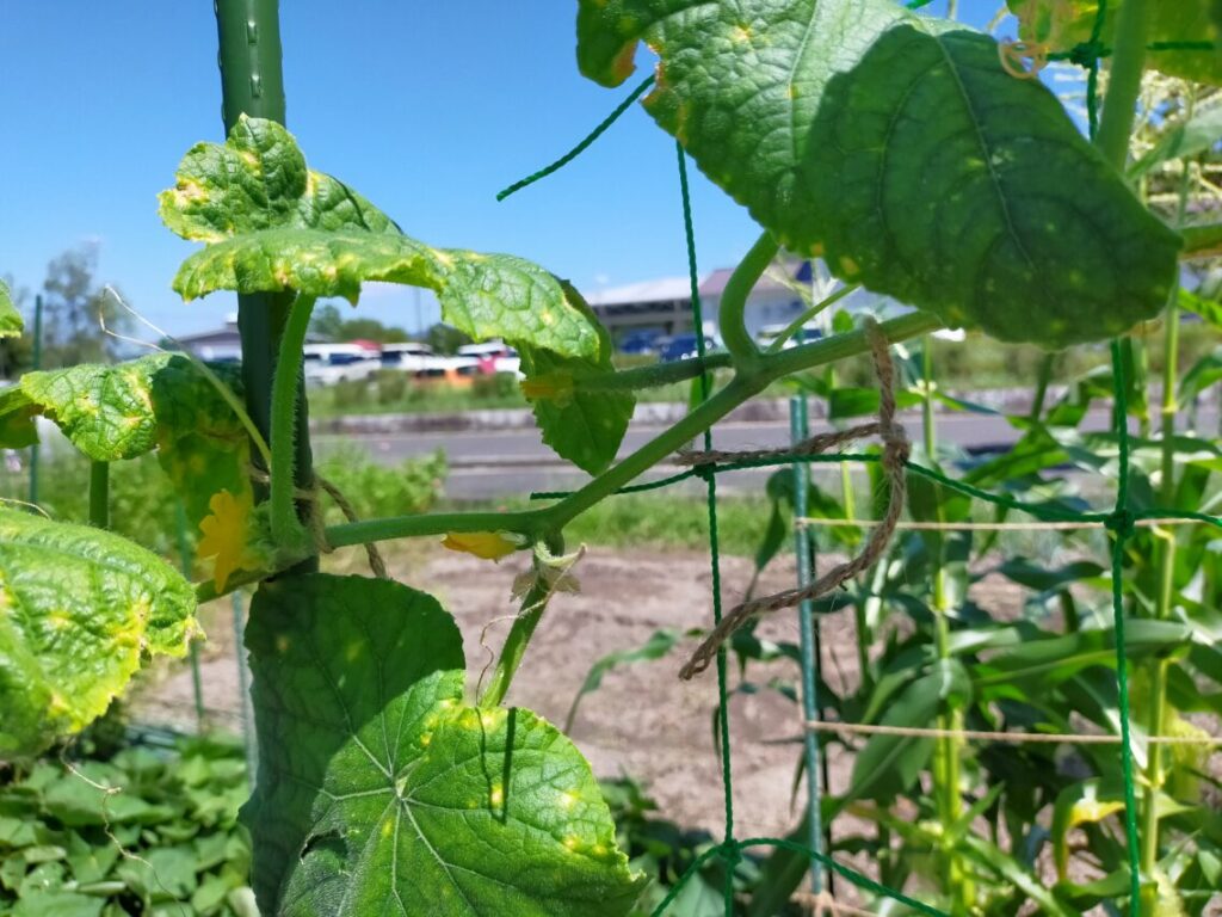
Input: Quick one: depth of the twisted brown twine seen at [812, 448]? Use a full sentence.
Output: The twisted brown twine seen at [812, 448] lies at roughly 46.9 centimetres from the camera.
Input: what depth is the sunlit leaf seen at [344, 245] at
Use a full sentence.
Output: In this image, the depth of the sunlit leaf seen at [344, 245] is roughly 41.8 centimetres.
Input: I need the actual distance from the sunlit leaf seen at [344, 245] to the twisted brown twine seen at [812, 448], not the on-screen one. Use a full sentence.
Output: The twisted brown twine seen at [812, 448] lies at a distance from the sunlit leaf seen at [344, 245] of about 14.2 centimetres.
